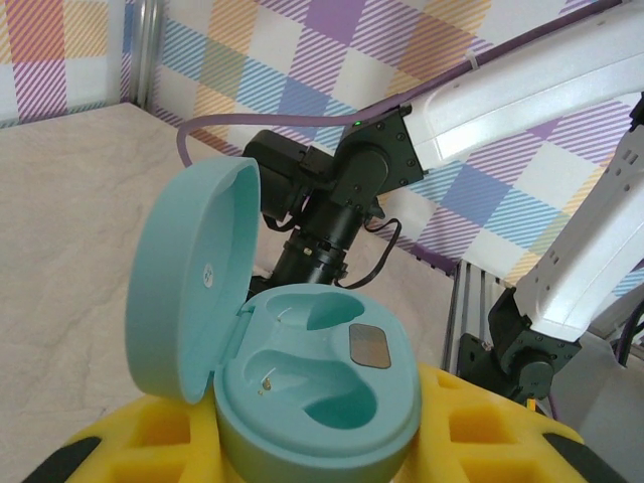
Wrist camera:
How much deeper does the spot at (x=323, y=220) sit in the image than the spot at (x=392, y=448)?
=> Close to 29.4 cm.
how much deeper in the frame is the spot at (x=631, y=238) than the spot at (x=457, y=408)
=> About 25.3 cm further away.
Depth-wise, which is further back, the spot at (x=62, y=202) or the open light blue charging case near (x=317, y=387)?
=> The spot at (x=62, y=202) is further away.
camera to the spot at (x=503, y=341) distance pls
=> Depth: 41.2 cm.
